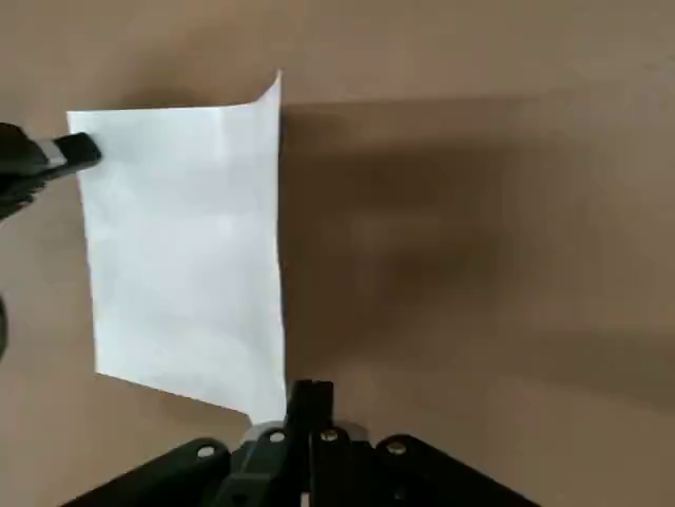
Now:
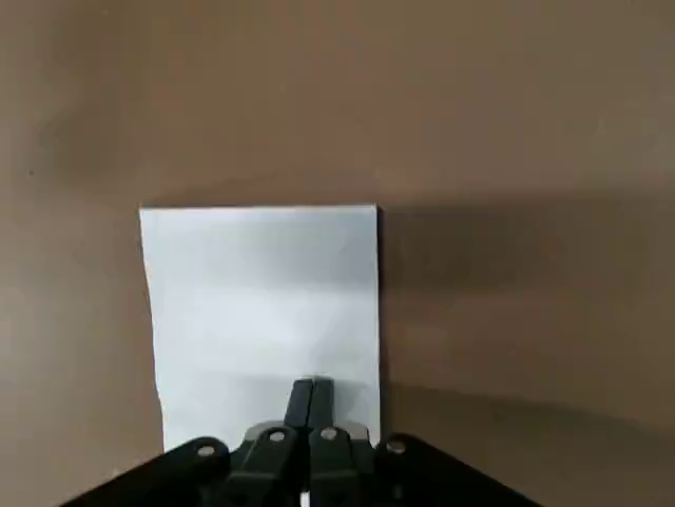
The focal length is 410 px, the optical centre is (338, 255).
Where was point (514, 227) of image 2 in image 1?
[294, 112]
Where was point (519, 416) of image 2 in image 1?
[304, 223]
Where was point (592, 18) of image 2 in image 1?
out of view
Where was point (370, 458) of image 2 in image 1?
on the gripper
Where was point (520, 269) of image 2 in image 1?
[298, 137]
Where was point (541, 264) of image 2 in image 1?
[307, 133]
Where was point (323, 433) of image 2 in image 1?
on the gripper
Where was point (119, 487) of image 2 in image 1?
on the gripper
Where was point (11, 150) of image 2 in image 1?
out of view
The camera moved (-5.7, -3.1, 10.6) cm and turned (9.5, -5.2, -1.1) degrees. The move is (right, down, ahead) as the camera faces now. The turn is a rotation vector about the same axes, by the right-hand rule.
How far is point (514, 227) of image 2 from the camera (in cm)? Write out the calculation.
Same point in image 1: (294, 112)
Lens distortion: small
With the camera's turn undone = (294, 112) rotated by (-9.5, 5.2, 1.1) degrees = (334, 185)
Parallax in x = 334 - 514 = -180 px
Pixels from centre = 334 - 338 = -4 px
Depth = (focal length * move right - pixels from centre * move ahead) / parallax = (410 * (-5.7) - (-4) * 10.6) / (-180) = (-2337 - (-42.4)) / (-180) = -2294.6 / (-180) = 12.7 cm
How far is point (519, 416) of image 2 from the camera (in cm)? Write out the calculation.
Same point in image 1: (304, 223)
Lens distortion: small
With the camera's turn undone = (304, 223) rotated by (-9.5, 5.2, 1.1) degrees = (341, 291)
Parallax in x = 341 - 519 = -178 px
Pixels from centre = 341 - 338 = 3 px
Depth = (focal length * move right - pixels from centre * move ahead) / parallax = (410 * (-5.7) - 3 * 10.6) / (-178) = (-2337 - 31.8) / (-178) = -2368.8 / (-178) = 13.3 cm
